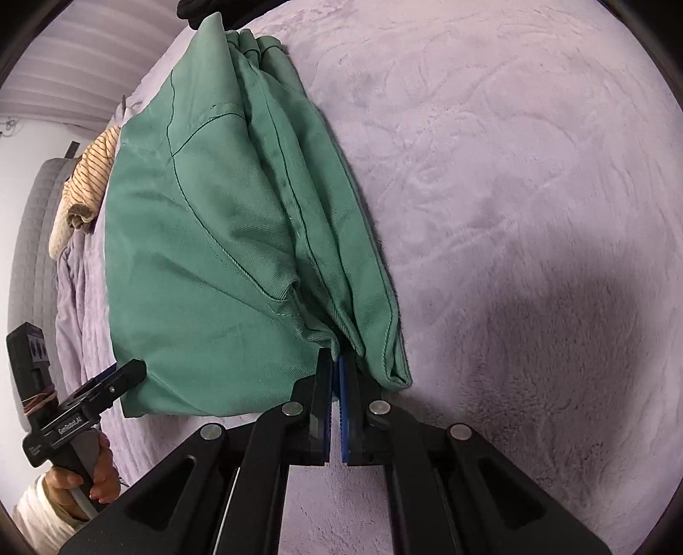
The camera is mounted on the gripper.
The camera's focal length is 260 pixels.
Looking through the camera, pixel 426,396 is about 9.0 cm away.
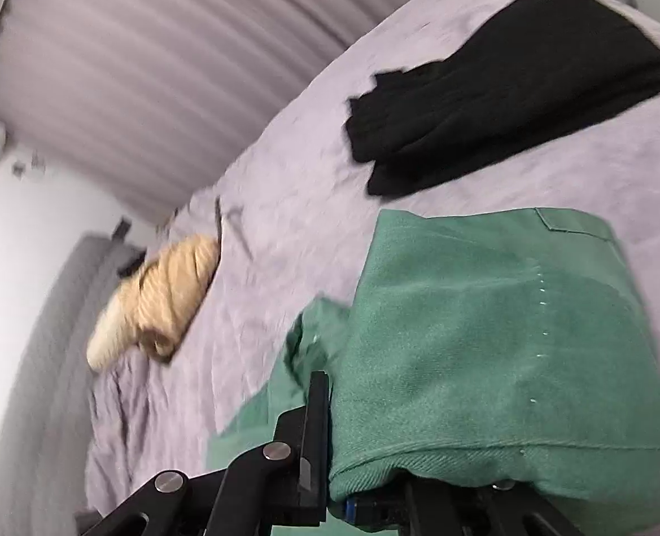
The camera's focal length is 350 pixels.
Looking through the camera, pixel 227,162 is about 179.5 cm away.
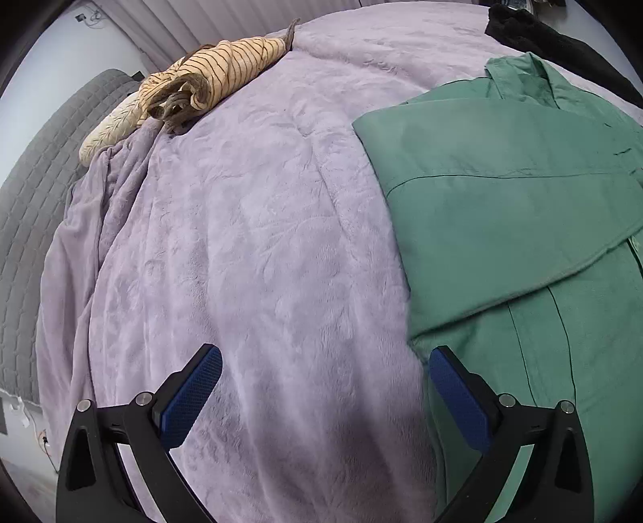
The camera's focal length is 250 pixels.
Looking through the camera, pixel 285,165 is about 25.2 cm away.
